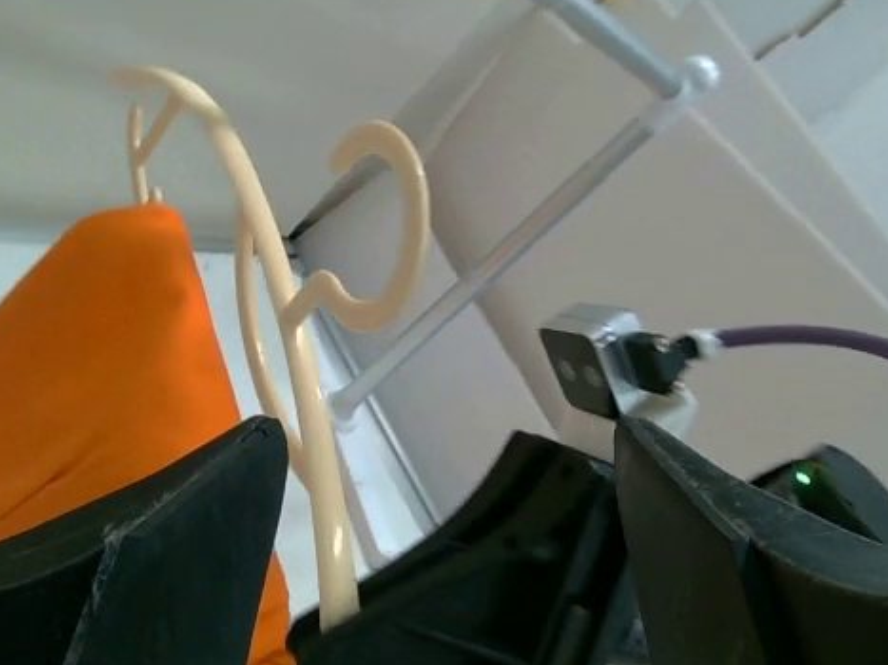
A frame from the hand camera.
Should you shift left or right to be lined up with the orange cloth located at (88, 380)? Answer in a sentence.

To bring the tool in line with the orange cloth located at (88, 380), nudge it left.

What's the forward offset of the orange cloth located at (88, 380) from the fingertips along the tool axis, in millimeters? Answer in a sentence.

Counting only the direction the gripper points, the orange cloth located at (88, 380) is ahead of the jaw tips by 117 mm.

